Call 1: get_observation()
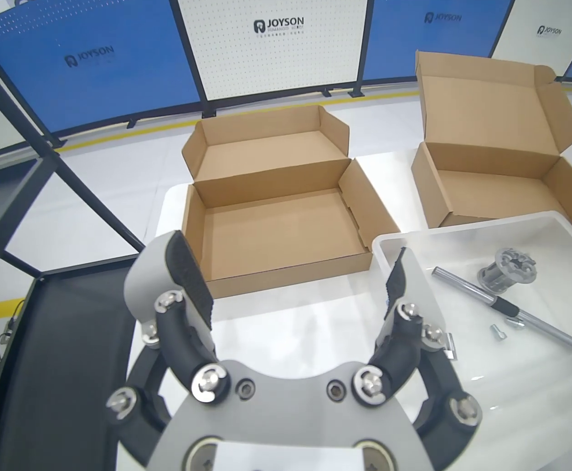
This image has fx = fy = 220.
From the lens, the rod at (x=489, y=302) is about 0.31 m away.
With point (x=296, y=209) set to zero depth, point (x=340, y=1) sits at 0.88 m.
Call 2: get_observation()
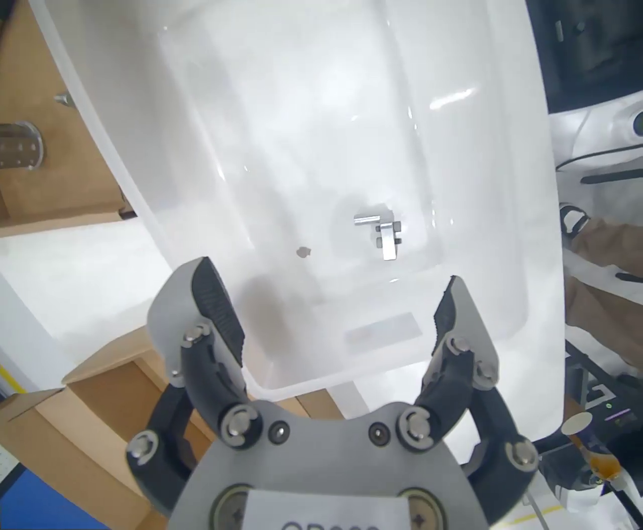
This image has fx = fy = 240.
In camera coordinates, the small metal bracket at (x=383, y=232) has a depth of 0.21 m.
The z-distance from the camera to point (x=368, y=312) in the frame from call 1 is 0.31 m.
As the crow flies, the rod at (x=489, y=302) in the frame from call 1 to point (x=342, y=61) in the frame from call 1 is 1.90 m.
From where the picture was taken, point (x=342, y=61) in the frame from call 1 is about 1.59 m away.
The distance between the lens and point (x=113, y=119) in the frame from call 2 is 0.13 m.
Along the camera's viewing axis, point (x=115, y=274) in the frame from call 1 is 0.57 m out.
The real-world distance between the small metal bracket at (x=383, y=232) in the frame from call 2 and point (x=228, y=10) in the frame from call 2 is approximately 0.21 m.
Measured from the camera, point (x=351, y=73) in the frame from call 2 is 0.18 m away.
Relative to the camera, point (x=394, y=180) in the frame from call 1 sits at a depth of 0.48 m.
